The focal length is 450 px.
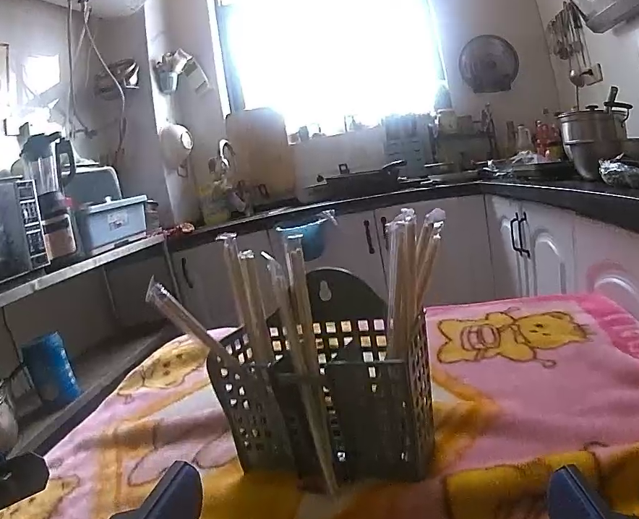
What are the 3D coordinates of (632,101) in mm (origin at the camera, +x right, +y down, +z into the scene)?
(1055, -625, 1211)

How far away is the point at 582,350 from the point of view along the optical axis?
1.457ft

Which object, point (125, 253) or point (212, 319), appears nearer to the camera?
point (125, 253)

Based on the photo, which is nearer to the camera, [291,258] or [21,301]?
[291,258]

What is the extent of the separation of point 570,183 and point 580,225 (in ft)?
0.536

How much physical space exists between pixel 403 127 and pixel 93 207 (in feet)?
4.710

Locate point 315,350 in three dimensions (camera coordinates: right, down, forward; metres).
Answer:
(-0.004, 0.077, 0.372)

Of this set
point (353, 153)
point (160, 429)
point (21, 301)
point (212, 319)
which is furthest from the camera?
point (353, 153)

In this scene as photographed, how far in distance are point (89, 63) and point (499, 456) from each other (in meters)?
2.208

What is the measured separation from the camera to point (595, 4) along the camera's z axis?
1.133 meters

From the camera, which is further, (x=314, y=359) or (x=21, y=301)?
(x=21, y=301)

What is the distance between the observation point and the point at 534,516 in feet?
0.765

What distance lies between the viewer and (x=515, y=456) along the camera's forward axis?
11.85 inches

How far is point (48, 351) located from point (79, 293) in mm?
726

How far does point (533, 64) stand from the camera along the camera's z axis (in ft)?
6.181

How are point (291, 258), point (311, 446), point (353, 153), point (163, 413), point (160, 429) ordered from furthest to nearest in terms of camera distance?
point (353, 153)
point (163, 413)
point (160, 429)
point (291, 258)
point (311, 446)

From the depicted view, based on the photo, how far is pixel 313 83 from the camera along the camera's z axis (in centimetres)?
222.9

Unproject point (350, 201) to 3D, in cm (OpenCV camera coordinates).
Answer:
(11.2, -21.7, 163.4)

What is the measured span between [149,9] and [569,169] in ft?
6.875

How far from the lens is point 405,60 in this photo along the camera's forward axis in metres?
2.117

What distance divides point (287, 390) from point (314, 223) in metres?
1.250

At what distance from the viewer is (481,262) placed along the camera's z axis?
1.594m

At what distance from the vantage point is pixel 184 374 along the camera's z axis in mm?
677
